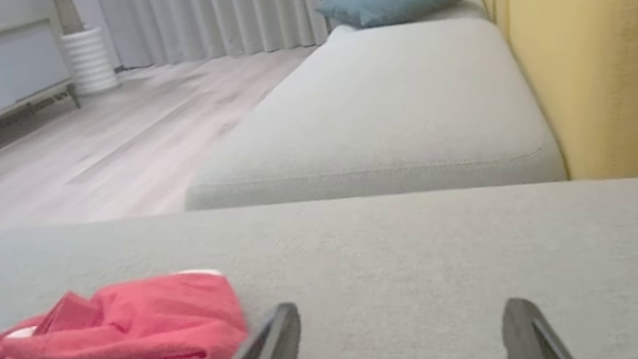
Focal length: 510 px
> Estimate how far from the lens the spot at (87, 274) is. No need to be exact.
48 centimetres.
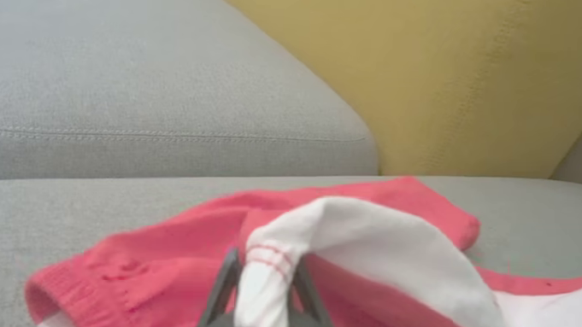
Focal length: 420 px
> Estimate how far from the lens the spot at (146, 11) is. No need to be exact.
77 centimetres.
